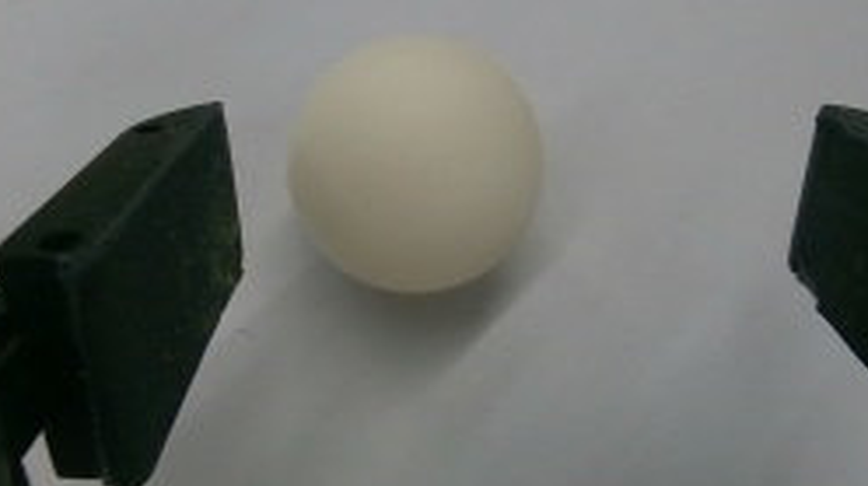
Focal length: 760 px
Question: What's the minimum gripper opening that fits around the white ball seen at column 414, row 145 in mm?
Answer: 37 mm

